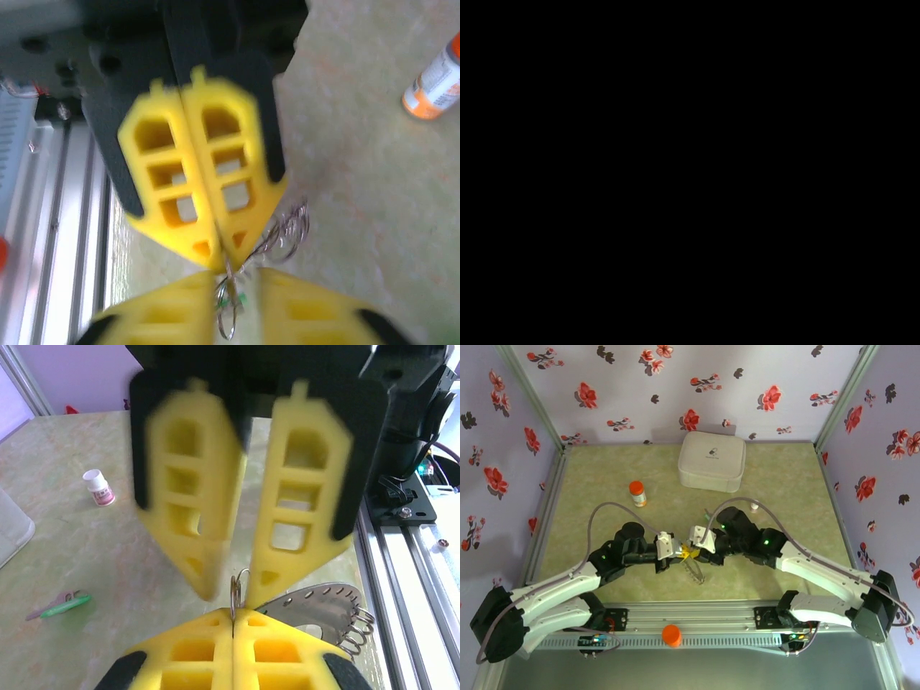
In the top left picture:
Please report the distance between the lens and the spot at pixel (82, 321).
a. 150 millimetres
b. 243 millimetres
b.
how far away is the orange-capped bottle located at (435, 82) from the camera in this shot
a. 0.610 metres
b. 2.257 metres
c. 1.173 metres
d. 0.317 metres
d.
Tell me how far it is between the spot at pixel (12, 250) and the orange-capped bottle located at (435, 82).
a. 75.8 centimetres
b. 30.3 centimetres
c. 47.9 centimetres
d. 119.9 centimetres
c.
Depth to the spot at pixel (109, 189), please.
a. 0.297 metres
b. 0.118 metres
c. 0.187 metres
a.
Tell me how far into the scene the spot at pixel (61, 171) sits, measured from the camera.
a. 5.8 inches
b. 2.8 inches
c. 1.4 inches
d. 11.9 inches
d.
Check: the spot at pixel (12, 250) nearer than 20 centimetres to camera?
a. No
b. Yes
a.
